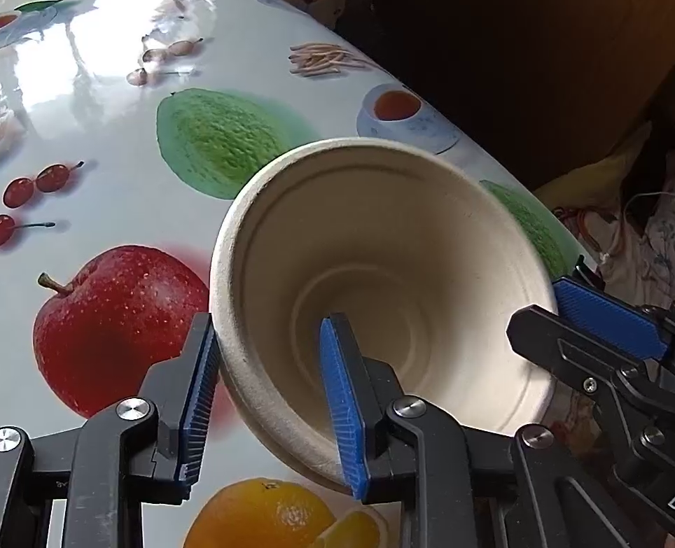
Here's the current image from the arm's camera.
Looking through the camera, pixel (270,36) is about 0.285 m away.
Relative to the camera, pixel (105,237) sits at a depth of 0.181 m.
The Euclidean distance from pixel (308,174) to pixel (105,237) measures 0.105 m.
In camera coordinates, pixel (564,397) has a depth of 0.221 m.
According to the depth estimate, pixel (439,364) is 0.181 m from the camera.
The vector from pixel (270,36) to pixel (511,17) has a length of 0.695 m.
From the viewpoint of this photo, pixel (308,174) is 0.150 m away.
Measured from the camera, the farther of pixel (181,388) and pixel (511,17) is pixel (511,17).
